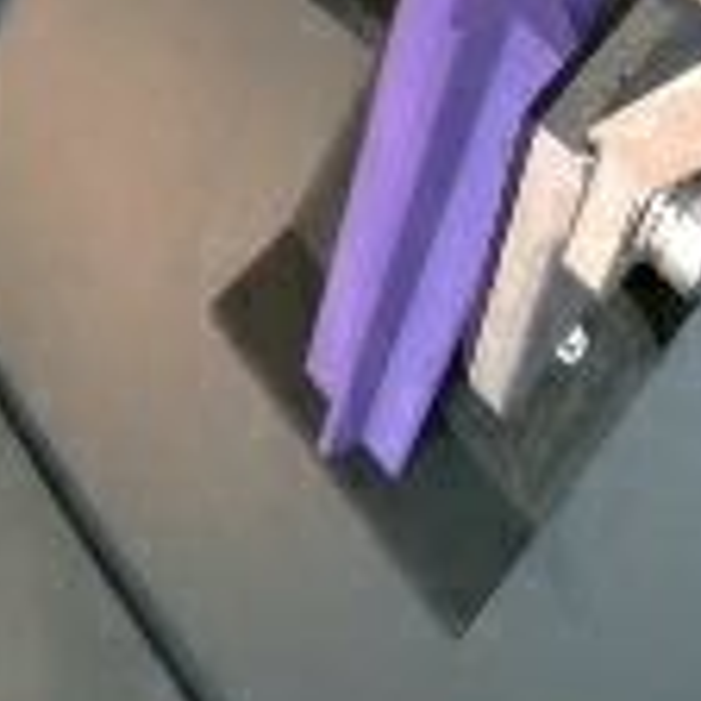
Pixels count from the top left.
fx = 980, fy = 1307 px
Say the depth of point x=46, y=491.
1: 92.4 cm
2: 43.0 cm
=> 2
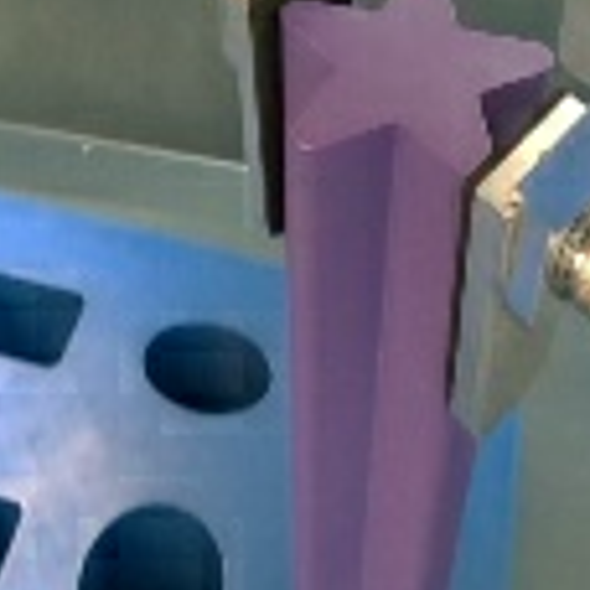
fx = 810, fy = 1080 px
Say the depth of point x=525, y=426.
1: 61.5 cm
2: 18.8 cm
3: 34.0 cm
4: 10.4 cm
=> 3
